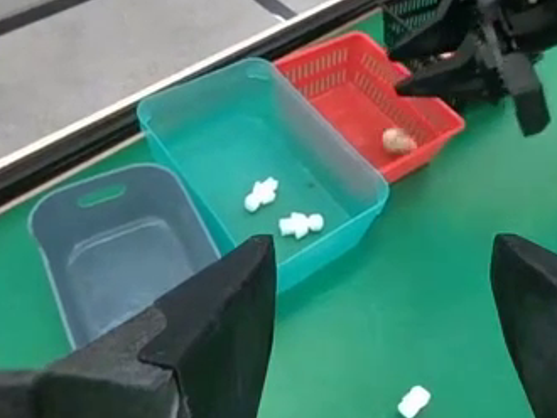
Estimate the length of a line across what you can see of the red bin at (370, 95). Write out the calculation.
Actual size ≈ 15.6 cm
Edges: (319, 43), (433, 157)
Size in the image = √((433 - 319)² + (157 - 43)²) = 161 px
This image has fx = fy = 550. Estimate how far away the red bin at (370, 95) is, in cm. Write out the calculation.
Depth = focal length × actual size / size in the image = 550 × 15.6 / 161 = 53.3 cm
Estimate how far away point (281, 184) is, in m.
0.483
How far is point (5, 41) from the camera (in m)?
1.740
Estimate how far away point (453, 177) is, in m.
0.525
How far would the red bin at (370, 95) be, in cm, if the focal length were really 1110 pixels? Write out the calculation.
Depth = focal length × actual size / size in the image = 1110 × 15.6 / 161 = 107.6 cm
